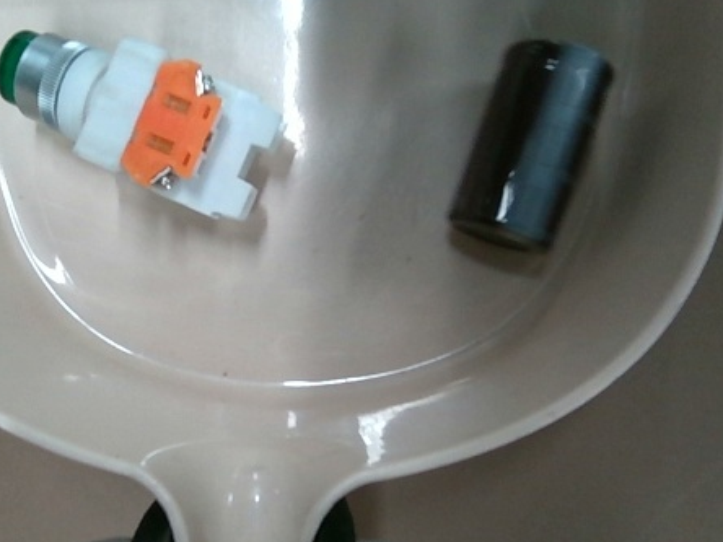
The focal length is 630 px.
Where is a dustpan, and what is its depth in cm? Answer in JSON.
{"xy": [303, 275], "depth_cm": 20.0}
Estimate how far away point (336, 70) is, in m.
0.199
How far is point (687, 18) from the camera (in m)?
0.178
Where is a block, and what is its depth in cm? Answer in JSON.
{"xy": [531, 145], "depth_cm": 17.5}
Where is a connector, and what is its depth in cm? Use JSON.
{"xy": [148, 132], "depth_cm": 18.1}
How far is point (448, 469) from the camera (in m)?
0.199
